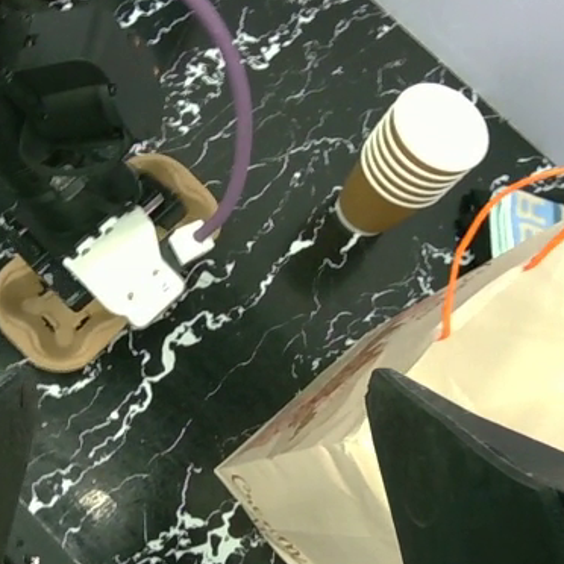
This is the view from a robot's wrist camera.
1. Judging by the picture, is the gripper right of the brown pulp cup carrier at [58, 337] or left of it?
right
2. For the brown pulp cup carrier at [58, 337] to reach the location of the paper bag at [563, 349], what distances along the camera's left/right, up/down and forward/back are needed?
37.3 cm to the right, then 0.1 cm down, then 11.9 cm back
